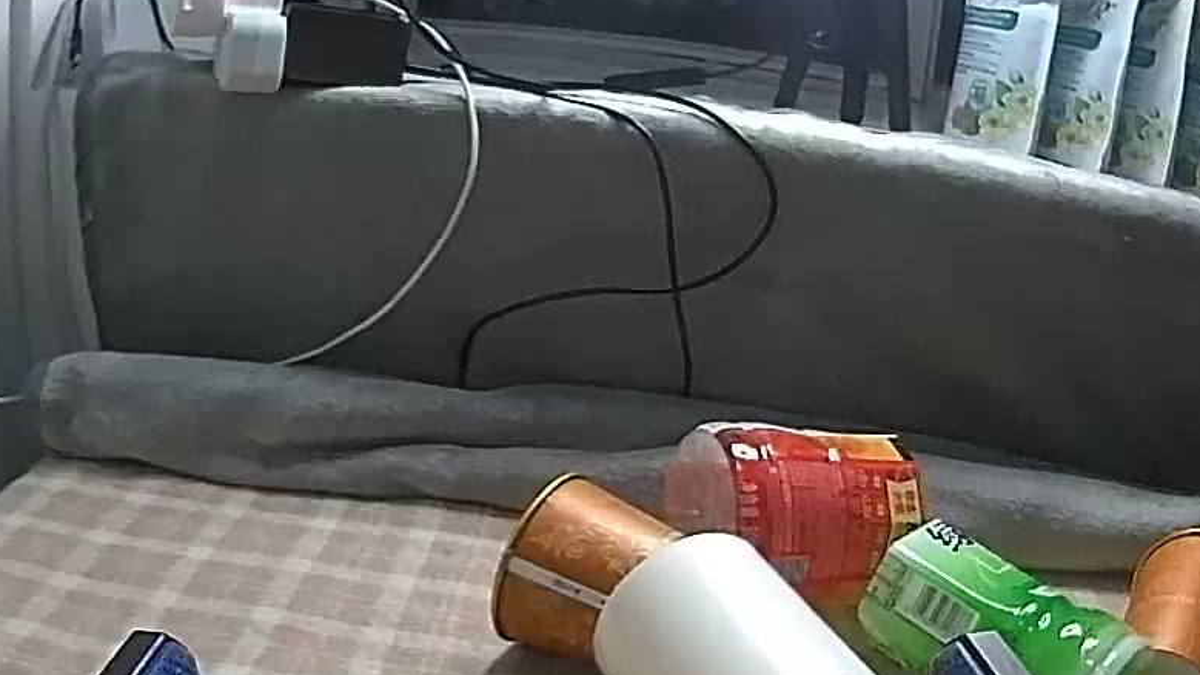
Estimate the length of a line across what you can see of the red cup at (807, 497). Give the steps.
Physical span ≈ 9.5 cm
Endpoints: (694, 431), (889, 545)
Span in pixels = √((889 - 694)² + (545 - 431)²) = 226 px
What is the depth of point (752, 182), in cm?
44.6
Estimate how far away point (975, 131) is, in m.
0.61
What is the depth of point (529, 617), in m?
0.34
